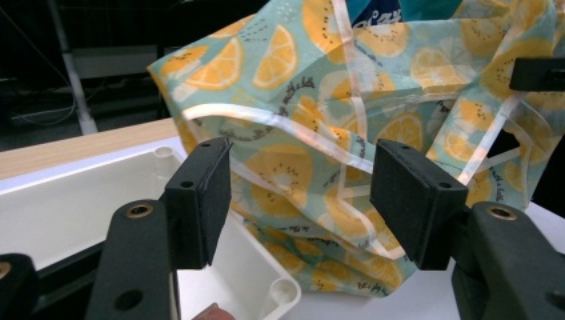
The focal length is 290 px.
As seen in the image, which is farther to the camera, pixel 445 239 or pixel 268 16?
pixel 268 16

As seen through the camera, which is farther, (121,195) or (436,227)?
(121,195)

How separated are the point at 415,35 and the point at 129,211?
0.739 feet

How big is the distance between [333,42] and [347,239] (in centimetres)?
12.7

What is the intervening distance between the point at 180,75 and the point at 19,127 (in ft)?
5.852

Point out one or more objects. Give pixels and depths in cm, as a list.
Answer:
- shallow white tray [73,207]: 24.0 cm
- cloth [300,87]: 16.8 cm

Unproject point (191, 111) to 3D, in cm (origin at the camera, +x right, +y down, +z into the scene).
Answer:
(-5.0, -2.7, 16.1)

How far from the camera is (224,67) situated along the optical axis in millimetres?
172

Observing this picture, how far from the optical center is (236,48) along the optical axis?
0.175 metres

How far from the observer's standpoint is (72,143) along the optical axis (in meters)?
0.416

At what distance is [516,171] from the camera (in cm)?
25.5

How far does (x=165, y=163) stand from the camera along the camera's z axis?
27.1cm

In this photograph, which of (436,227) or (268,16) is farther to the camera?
(268,16)

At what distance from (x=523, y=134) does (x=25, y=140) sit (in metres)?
1.815

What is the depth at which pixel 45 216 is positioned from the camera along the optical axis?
0.748 feet

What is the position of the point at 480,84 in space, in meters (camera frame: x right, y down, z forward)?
(0.155, -0.058, 0.223)

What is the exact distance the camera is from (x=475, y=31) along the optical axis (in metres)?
0.224

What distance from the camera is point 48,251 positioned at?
0.240 m
